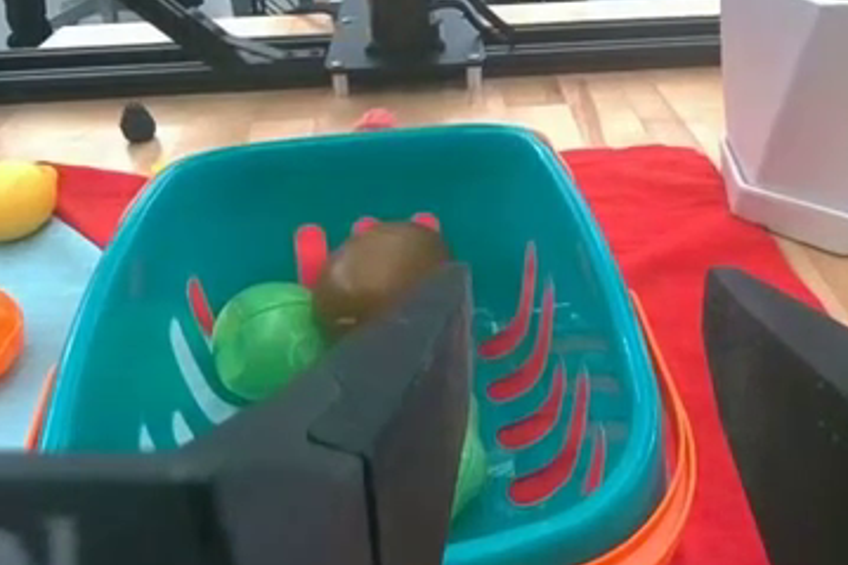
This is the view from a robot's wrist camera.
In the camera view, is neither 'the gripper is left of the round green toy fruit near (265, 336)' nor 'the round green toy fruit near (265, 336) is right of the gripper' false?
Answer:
No.
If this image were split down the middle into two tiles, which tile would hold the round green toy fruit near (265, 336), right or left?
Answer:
Left.
